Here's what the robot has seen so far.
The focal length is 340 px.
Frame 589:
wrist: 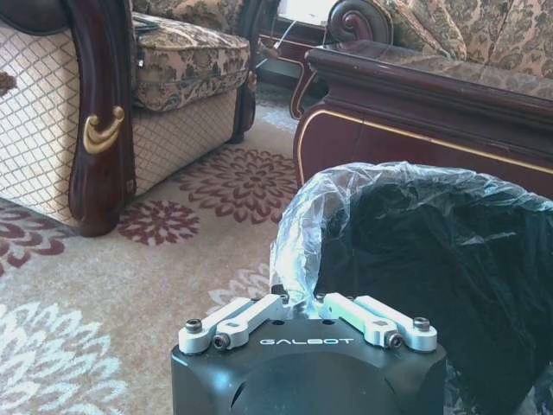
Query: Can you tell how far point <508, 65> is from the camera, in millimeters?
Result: Depth: 1849 millimetres.
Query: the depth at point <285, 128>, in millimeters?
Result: Looks like 1805 millimetres.
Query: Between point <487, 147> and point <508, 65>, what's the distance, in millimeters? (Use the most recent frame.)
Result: Estimated: 1723 millimetres.
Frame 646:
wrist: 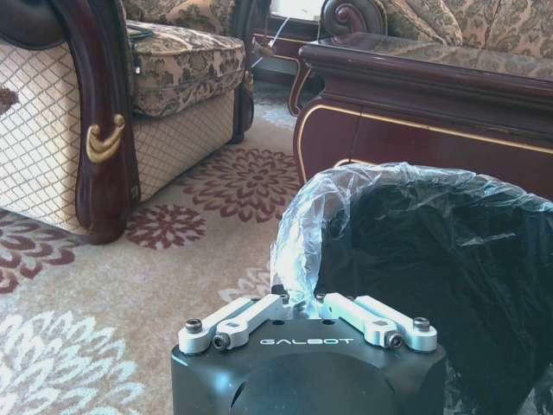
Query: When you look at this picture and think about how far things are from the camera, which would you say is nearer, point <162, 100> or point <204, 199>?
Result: Point <162, 100>, I think.
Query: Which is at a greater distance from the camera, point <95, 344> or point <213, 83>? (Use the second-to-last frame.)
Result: It's point <213, 83>.
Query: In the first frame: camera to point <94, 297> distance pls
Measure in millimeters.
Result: That's 675 millimetres.
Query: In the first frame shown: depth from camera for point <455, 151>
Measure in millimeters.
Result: Its depth is about 586 millimetres.
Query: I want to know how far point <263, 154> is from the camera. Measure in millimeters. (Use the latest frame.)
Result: It's about 1447 millimetres away.
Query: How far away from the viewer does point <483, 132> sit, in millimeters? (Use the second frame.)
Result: Approximately 569 millimetres.
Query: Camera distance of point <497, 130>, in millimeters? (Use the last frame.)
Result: I'd say 561 millimetres.
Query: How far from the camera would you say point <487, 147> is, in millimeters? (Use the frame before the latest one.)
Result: It's 566 millimetres away.
